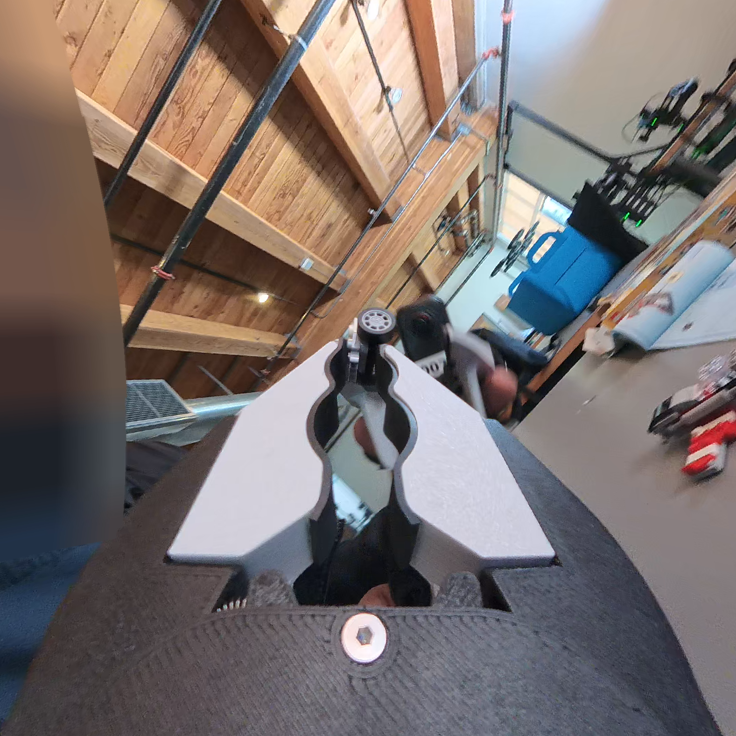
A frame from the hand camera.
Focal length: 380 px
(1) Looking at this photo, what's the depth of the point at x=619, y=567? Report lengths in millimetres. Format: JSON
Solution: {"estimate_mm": 63}
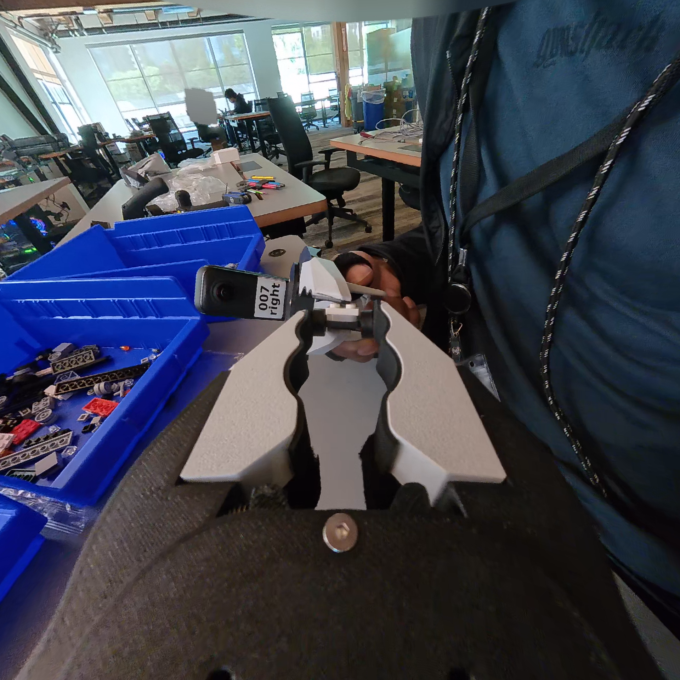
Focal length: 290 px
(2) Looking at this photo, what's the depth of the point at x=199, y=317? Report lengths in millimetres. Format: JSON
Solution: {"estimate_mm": 338}
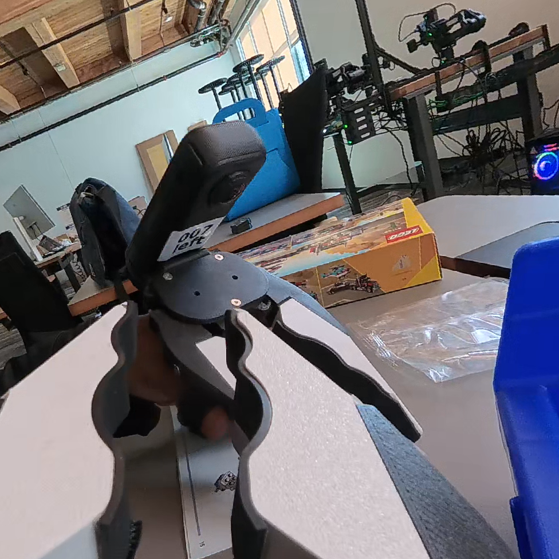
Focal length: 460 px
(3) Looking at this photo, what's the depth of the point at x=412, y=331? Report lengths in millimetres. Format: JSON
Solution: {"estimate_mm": 367}
